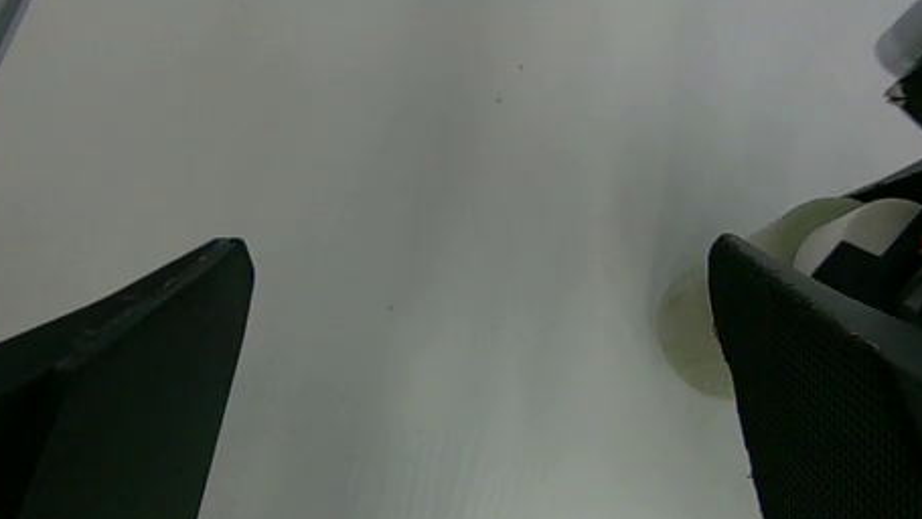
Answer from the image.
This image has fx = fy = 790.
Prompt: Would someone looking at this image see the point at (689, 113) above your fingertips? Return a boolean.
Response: True.

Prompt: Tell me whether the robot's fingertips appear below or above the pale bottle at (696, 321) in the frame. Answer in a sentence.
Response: In the frame, the robot's fingertips are above the pale bottle at (696, 321).

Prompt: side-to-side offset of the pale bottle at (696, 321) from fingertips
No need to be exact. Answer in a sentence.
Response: I'd say 101 mm to the right.

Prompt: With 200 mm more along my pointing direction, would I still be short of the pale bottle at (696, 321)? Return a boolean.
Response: false

